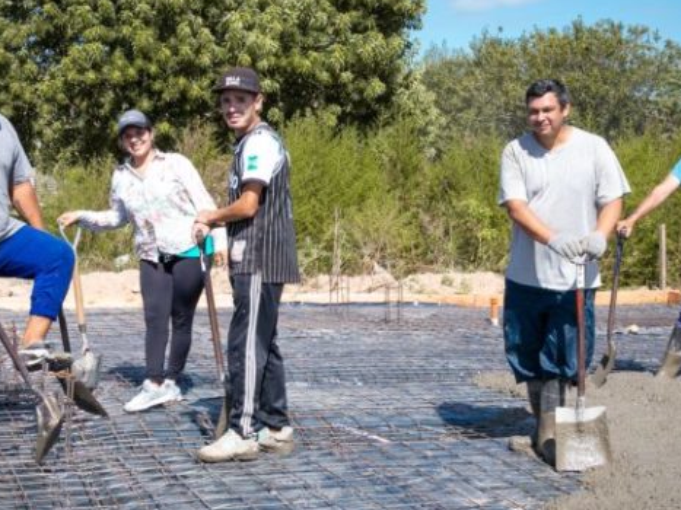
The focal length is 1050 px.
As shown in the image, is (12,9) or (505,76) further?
(505,76)

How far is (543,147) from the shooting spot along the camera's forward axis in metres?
3.95

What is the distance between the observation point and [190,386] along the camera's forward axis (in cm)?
535

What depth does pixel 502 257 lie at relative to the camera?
11956mm

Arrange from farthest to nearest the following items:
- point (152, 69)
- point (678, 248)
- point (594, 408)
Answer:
1. point (152, 69)
2. point (678, 248)
3. point (594, 408)

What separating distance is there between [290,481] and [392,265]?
8253 millimetres

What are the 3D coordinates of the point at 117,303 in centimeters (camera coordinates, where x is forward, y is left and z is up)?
(954, 203, -44)

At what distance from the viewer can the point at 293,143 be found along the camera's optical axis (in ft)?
39.5

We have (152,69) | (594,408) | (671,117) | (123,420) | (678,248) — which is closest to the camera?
(594,408)

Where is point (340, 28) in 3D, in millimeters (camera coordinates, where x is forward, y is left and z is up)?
(19121, 0, 4148)

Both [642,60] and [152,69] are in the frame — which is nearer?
[152,69]

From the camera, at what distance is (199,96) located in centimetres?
1723

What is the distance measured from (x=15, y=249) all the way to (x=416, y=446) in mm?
1771

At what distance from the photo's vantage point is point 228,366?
3941 millimetres

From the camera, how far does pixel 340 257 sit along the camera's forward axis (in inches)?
449

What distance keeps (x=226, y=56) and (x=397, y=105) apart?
3765mm

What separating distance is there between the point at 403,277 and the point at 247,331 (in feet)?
25.6

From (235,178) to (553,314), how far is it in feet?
4.26

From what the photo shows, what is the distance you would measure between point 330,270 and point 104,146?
8.09m

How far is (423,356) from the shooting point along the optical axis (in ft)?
21.1

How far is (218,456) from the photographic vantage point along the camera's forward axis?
3.81 meters

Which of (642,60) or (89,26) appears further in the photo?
(642,60)

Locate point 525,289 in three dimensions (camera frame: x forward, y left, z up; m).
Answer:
(3.98, -0.70, -0.13)
